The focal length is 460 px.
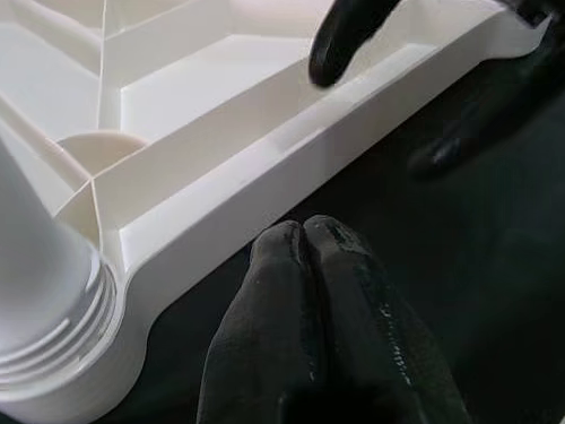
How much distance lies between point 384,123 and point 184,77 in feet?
0.409

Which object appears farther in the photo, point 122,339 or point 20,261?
point 122,339

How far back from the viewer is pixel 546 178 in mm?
220

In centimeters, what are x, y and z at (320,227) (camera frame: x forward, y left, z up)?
(8.7, -0.7, -0.3)

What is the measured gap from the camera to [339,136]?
0.219 m

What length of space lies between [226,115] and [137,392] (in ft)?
0.389

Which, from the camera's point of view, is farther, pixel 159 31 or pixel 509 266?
pixel 159 31

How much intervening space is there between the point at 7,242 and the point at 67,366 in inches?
1.73

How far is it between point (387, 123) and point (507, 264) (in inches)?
3.79

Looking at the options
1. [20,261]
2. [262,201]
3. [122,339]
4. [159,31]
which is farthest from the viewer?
[159,31]

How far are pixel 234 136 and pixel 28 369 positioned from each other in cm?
12.8

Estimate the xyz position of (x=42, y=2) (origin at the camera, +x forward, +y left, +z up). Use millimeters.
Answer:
(319, 170, 148)

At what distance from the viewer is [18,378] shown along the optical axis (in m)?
0.124

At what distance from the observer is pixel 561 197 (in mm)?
211

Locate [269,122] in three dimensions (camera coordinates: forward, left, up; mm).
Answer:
(228, 6, 44)

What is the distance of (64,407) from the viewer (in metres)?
0.135

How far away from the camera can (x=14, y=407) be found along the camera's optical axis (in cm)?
12.8

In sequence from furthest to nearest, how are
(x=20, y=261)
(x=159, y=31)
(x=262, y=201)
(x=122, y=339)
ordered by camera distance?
(x=159, y=31)
(x=262, y=201)
(x=122, y=339)
(x=20, y=261)

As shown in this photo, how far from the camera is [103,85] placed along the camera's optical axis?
258 millimetres

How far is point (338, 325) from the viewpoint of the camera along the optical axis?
0.206 ft

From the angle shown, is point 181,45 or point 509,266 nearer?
point 509,266

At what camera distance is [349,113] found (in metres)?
0.217

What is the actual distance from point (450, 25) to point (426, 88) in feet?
0.167
